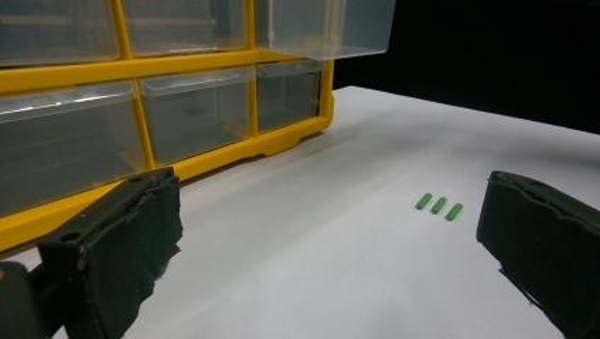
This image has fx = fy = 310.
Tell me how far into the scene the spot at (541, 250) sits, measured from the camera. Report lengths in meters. 0.070 meters
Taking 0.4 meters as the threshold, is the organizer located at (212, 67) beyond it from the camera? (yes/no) no
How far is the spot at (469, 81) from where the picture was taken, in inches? 26.5 inches
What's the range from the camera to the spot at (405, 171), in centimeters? 34.7 centimeters
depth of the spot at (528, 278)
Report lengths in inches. 2.9 inches
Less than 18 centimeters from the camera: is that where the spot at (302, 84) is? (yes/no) no
